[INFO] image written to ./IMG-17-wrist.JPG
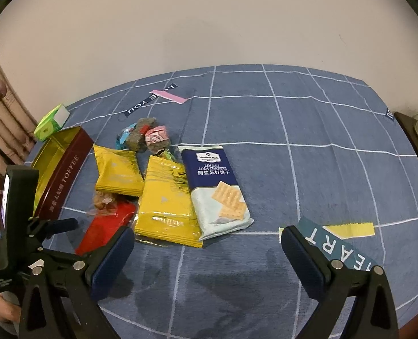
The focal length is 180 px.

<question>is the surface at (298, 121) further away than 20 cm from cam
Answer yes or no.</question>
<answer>Yes</answer>
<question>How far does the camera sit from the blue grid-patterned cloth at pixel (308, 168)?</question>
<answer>About 20.6 cm.</answer>
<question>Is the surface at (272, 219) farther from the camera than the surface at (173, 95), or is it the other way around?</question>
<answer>The surface at (173, 95) is more distant.</answer>
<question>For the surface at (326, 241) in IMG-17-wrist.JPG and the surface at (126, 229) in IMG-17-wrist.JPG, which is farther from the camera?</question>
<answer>Farther: the surface at (326, 241) in IMG-17-wrist.JPG</answer>
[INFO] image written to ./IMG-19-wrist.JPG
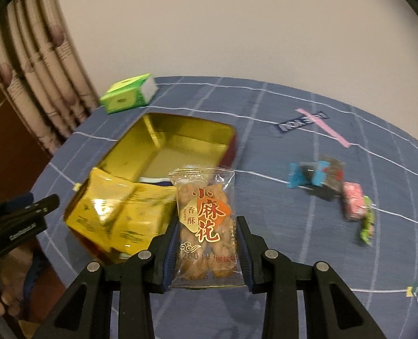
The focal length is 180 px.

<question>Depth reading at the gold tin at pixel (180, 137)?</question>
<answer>Maybe 31.2 cm.</answer>
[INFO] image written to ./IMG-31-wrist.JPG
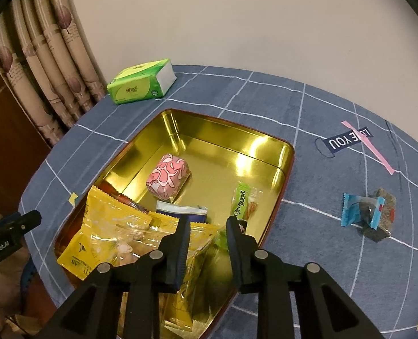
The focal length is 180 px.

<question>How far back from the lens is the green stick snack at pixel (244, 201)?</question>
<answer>Estimated at 17.5 cm.</answer>
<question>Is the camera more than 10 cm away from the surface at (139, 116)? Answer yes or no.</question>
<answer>Yes</answer>
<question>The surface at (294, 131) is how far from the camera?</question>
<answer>I'd say 24.1 cm.</answer>
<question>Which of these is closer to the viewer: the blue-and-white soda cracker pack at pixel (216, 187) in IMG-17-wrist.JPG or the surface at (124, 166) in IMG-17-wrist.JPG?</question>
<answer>That's the blue-and-white soda cracker pack at pixel (216, 187) in IMG-17-wrist.JPG.</answer>
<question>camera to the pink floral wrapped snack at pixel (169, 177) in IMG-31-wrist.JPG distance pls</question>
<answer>18.9 cm from the camera.</answer>
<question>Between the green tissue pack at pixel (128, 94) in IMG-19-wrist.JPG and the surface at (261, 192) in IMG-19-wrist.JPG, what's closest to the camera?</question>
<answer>It's the surface at (261, 192) in IMG-19-wrist.JPG.</answer>
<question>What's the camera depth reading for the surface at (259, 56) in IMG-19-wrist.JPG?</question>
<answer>Somewhere near 36.7 cm.</answer>
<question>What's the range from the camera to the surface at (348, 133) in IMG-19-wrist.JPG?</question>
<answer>Roughly 27.0 cm.</answer>
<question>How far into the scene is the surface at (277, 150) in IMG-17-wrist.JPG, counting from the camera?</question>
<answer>I'd estimate 23.1 cm.</answer>
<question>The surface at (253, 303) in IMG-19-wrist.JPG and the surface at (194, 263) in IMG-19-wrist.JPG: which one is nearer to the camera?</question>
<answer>The surface at (194, 263) in IMG-19-wrist.JPG, I think.</answer>
